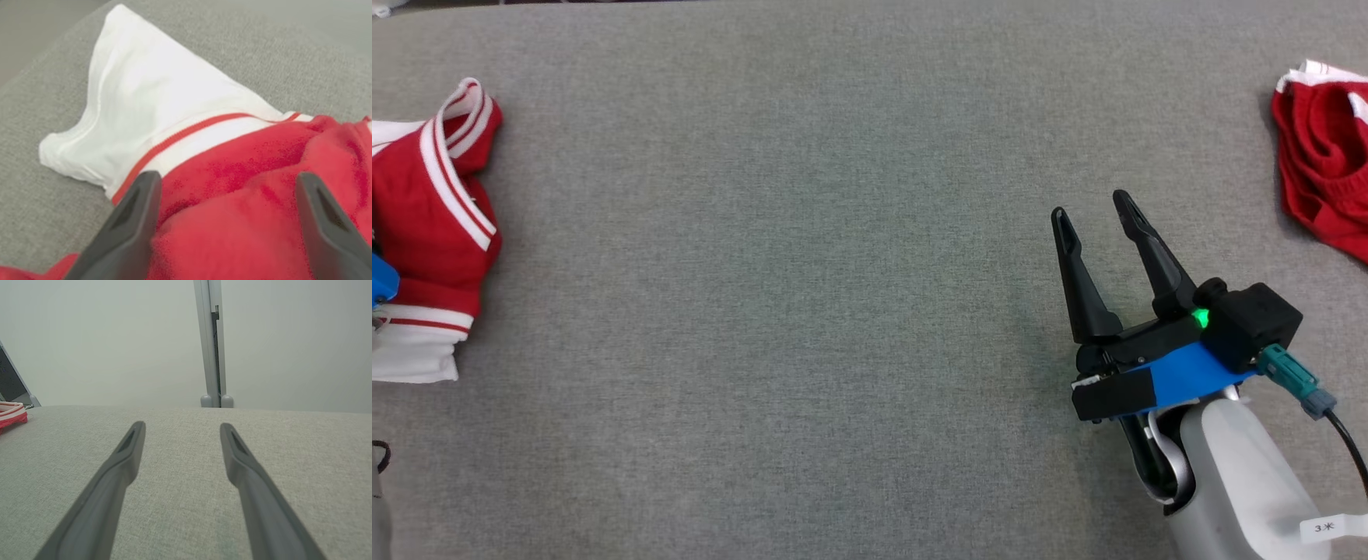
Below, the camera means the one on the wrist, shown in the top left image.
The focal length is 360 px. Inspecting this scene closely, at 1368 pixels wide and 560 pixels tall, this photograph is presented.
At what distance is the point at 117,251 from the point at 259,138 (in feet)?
0.279

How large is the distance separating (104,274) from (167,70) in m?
0.135

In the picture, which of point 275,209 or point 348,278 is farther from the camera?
point 275,209

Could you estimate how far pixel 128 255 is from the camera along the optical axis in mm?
78

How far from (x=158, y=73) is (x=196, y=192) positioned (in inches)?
3.33

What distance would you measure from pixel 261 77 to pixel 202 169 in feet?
0.459

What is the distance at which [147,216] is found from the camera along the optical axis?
8.8 cm

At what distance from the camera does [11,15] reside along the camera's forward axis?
0.809 m

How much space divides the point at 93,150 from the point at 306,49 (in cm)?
19.0

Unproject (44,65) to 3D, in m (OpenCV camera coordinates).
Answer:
(-0.091, -0.048, 0.250)

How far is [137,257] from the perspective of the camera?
83 mm

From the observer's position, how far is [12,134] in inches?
8.68

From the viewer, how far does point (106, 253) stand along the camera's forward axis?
76 millimetres

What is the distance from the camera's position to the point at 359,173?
0.419ft

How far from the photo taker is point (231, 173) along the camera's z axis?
0.440ft

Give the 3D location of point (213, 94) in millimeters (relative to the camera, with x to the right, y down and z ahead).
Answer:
(14, -22, 179)

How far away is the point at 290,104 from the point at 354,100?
0.052 metres

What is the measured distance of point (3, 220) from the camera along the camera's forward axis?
0.627ft

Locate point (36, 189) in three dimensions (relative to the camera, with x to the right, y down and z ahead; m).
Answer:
(-0.079, 0.027, 0.201)

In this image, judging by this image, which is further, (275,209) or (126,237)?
(275,209)
